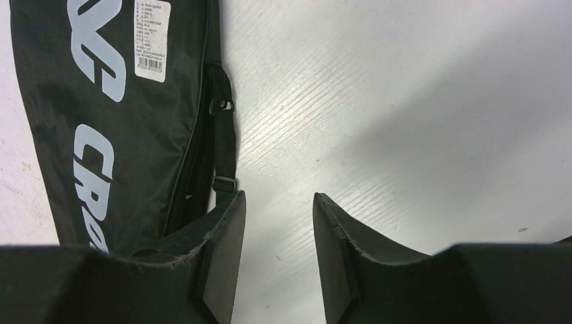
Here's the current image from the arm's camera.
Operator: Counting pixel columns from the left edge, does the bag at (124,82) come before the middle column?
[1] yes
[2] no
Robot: 1
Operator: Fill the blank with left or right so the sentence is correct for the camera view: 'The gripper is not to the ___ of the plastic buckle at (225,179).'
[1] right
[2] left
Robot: 2
